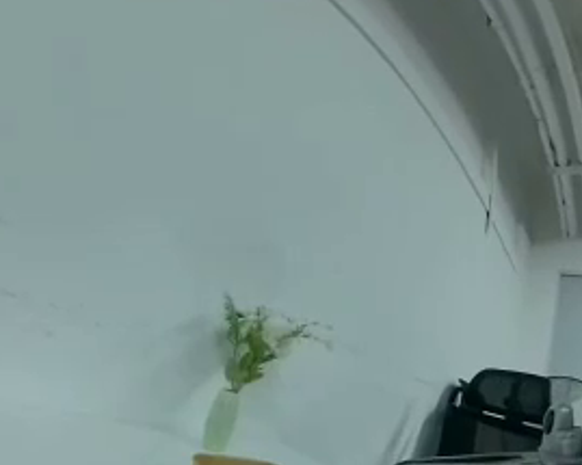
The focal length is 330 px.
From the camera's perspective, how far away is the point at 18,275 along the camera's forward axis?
442mm

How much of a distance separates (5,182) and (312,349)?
0.823 m

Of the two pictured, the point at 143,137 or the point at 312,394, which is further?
the point at 312,394

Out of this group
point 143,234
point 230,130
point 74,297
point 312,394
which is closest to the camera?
point 74,297

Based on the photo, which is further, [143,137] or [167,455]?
[143,137]

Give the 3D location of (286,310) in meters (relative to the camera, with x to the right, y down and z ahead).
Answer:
(-0.008, 0.197, 0.834)

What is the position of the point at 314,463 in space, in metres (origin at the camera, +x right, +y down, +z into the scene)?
(0.080, 0.545, 0.662)

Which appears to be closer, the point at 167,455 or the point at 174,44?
the point at 167,455

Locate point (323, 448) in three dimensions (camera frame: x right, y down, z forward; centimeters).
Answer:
(13.0, 67.1, 89.5)

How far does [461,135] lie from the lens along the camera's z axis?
6.078 feet

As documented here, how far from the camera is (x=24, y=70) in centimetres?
50.0

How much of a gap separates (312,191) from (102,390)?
0.727m

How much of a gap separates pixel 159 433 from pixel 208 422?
10.6 cm

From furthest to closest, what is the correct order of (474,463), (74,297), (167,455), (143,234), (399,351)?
(399,351)
(143,234)
(74,297)
(167,455)
(474,463)

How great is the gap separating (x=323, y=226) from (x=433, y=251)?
0.736 m

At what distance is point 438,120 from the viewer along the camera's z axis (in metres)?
1.630

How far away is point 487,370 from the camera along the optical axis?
4.075ft

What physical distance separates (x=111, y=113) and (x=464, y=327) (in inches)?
72.39

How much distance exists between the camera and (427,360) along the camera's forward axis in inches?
54.80

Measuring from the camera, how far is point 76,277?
1.670 feet

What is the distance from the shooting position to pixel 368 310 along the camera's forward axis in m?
1.081

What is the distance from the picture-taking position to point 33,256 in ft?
1.525

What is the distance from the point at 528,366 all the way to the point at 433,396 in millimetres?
1816
